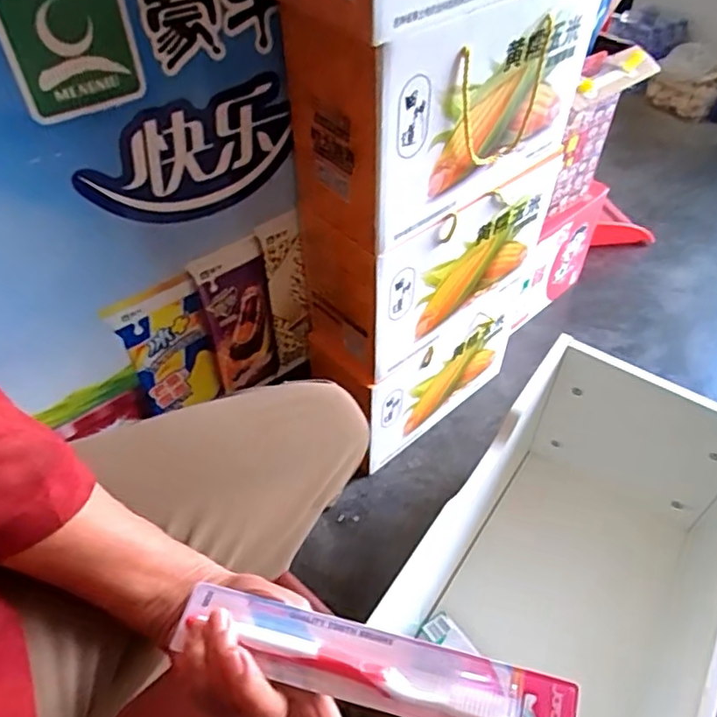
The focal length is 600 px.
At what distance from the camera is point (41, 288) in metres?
0.58

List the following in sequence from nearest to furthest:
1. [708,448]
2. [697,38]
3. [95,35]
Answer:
[95,35]
[708,448]
[697,38]

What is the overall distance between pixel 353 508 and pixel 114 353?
1.413ft

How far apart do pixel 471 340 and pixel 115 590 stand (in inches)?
26.25

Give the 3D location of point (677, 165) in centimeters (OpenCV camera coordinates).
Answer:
(87.6, -52.9, 159.7)

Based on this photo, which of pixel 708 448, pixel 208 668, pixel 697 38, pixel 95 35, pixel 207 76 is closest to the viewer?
pixel 208 668

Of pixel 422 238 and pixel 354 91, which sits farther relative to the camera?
pixel 422 238

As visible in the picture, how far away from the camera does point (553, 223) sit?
1024mm

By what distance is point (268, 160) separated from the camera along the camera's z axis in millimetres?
671

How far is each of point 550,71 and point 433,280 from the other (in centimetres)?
26.7

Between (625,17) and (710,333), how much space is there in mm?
1085

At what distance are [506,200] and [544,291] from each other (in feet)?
1.40

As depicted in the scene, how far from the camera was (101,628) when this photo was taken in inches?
14.99

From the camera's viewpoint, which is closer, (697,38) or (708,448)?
(708,448)

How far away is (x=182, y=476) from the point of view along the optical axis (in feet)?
1.52

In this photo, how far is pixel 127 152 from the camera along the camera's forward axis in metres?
0.56

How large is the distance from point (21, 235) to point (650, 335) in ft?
3.45

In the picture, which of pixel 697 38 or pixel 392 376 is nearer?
pixel 392 376

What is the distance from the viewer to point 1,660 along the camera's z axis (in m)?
0.35

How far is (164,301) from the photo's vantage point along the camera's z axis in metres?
0.68

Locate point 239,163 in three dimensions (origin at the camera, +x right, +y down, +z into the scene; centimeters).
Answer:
(-12.2, -20.3, 64.7)

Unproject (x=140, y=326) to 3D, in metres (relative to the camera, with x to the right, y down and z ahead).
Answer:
(-0.233, -0.034, 0.676)

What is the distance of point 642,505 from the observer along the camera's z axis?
0.85 m
